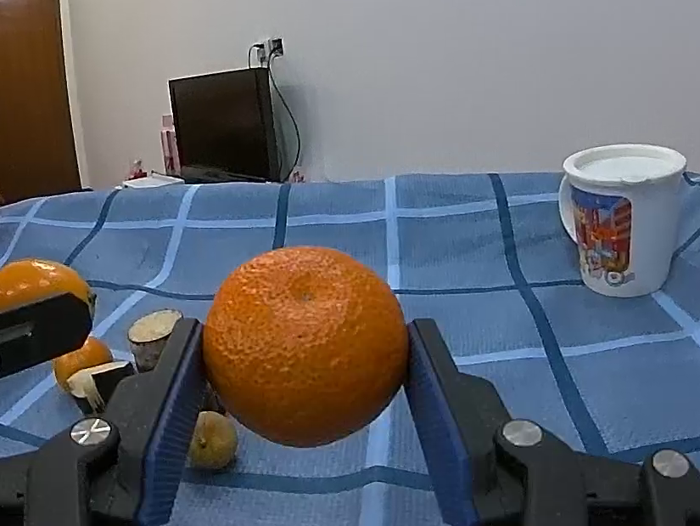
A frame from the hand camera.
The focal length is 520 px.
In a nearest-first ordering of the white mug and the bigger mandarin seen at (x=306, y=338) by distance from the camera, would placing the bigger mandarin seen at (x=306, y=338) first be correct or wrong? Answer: correct
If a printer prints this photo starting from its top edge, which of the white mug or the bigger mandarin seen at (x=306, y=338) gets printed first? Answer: the white mug
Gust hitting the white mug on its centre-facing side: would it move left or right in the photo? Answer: right
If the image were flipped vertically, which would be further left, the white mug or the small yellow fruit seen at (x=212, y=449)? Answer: the small yellow fruit
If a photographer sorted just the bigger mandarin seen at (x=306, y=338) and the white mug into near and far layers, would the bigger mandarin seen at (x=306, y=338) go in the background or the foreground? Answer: the foreground
